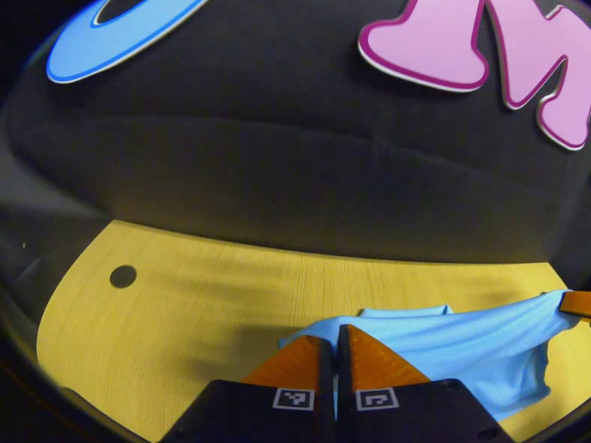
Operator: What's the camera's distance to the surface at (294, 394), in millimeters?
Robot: 63 millimeters.
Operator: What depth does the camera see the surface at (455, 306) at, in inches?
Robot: 12.2 inches.
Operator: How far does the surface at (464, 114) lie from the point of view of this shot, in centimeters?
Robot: 16.4 centimeters.
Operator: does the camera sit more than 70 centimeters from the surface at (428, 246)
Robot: No.
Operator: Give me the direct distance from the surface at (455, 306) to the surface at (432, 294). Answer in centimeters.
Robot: 5.0 centimeters.
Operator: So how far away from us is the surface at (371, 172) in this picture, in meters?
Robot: 0.239 meters.
